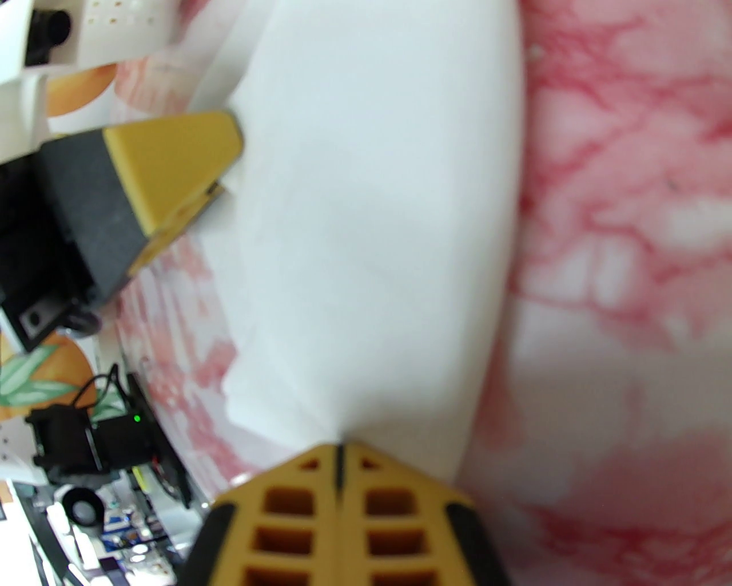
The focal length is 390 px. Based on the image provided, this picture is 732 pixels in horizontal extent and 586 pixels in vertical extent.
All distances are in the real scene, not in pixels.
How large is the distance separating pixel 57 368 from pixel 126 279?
64.4cm

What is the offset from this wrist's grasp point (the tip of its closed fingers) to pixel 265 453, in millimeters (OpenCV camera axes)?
(-35, 25, 54)

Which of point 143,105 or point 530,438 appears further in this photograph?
point 143,105

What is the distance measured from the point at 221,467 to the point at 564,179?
0.730 ft

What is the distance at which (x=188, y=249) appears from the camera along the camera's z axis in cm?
17.9

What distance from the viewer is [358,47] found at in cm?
6.8

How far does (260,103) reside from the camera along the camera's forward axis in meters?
0.094

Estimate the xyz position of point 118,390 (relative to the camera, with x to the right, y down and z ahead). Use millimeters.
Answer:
(-306, 155, 430)

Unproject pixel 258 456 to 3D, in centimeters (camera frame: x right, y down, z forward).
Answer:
(-3.7, 7.9, 15.0)

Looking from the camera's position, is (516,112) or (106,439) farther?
(106,439)

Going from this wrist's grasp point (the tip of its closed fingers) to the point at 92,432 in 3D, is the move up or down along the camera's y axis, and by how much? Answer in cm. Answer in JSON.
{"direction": "down", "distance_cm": 11.1}

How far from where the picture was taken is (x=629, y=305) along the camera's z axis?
0.146 feet

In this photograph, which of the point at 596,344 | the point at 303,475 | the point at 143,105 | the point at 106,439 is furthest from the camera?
the point at 106,439

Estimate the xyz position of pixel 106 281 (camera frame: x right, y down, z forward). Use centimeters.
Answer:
(-7.4, 0.2, 10.2)

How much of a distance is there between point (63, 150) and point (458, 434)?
12.9cm

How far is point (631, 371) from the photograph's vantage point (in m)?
0.044

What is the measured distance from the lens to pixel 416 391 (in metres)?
0.073

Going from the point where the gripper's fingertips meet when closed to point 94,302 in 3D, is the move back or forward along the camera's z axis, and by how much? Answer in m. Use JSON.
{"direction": "forward", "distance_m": 0.024}

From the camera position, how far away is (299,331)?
9.3 centimetres

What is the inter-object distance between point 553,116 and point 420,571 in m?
0.076

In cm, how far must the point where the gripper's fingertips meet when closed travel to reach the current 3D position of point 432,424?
3.0

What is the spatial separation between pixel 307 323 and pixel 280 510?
0.045 meters

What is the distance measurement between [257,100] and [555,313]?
89mm

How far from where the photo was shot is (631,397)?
0.044m

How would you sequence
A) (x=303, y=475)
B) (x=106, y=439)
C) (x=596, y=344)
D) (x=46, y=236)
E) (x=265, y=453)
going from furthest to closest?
(x=106, y=439)
(x=265, y=453)
(x=46, y=236)
(x=303, y=475)
(x=596, y=344)

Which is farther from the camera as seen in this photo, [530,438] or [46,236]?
[46,236]

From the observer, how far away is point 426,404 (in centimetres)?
7.2
